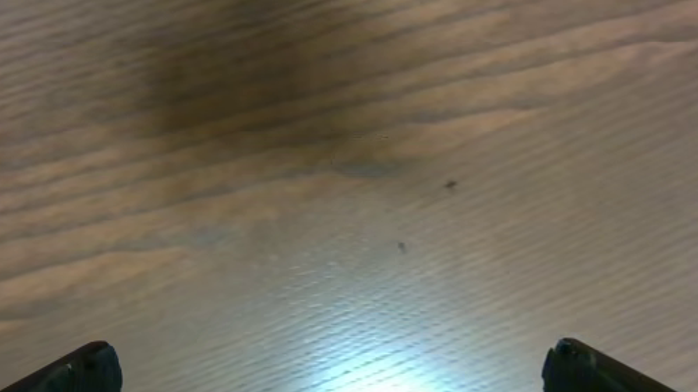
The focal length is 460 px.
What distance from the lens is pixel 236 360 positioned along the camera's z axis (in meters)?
0.21

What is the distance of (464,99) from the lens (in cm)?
22.6

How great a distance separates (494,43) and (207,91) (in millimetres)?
143

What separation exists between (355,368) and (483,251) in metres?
0.08

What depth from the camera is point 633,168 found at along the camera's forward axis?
0.23 meters

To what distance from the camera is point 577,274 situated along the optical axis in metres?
0.23

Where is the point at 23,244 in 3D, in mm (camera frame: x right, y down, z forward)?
(-152, 23, 205)

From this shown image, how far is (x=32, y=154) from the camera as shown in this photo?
8.15 inches

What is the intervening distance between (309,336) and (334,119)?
10.5 cm

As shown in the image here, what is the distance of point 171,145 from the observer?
0.21m

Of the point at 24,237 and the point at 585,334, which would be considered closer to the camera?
the point at 24,237

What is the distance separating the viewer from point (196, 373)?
0.685 feet

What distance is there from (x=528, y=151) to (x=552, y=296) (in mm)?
73

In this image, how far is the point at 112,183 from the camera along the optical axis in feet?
0.69

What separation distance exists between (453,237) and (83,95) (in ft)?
0.62

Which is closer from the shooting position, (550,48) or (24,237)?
(24,237)

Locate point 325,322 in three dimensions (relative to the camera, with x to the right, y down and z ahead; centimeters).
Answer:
(-1.1, 6.1, 21.5)

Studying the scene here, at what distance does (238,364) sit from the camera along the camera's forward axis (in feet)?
0.69

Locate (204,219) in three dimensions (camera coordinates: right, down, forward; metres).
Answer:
(-0.069, 0.011, 0.213)

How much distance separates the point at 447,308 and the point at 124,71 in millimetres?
192
